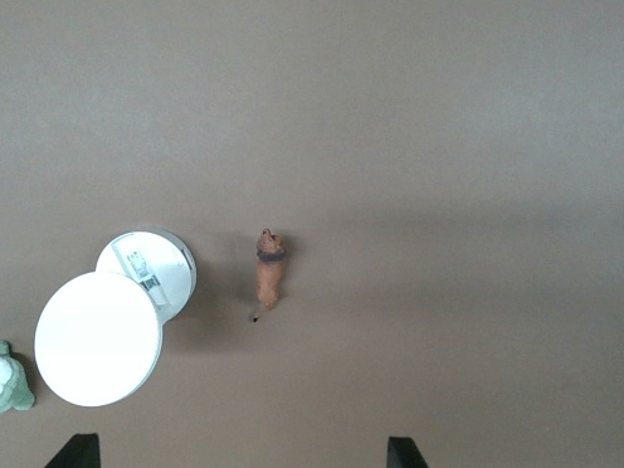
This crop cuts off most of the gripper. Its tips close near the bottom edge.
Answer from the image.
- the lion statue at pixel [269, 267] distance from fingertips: 16in
